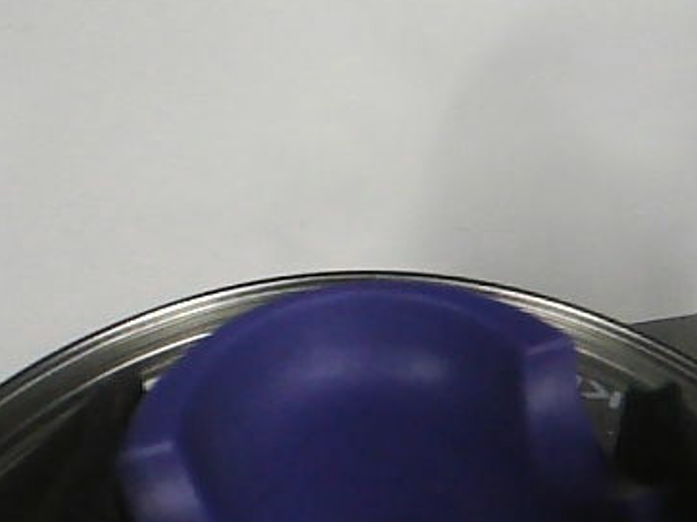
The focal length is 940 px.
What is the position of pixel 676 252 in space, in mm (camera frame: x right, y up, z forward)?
(170, 4, 486)

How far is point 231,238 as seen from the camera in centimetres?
44.2

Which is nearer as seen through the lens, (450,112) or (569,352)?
(569,352)

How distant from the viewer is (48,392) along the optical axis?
0.170 meters

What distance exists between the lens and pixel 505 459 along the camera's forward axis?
0.109 m

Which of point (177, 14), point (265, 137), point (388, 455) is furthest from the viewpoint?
point (265, 137)

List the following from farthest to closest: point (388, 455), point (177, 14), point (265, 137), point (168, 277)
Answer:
point (168, 277) → point (265, 137) → point (177, 14) → point (388, 455)

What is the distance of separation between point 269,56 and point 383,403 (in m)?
0.295

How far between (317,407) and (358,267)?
13.82 inches

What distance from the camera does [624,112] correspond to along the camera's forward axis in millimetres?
430

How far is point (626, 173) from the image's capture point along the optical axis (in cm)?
45.1

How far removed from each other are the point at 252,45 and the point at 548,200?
165 millimetres

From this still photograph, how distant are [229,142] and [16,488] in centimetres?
33.3

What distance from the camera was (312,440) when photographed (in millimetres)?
111

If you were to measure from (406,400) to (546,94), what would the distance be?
32.8cm

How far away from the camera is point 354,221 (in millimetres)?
447

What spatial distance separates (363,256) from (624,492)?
1.175 ft

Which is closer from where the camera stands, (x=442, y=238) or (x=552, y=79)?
(x=552, y=79)

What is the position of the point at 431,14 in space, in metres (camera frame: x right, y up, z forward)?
(0.034, 0.103, 0.388)

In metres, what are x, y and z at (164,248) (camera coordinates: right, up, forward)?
(-0.084, 0.006, 0.440)

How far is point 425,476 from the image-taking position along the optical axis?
0.110 meters

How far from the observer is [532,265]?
1.572 feet

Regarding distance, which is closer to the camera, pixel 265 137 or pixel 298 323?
pixel 298 323
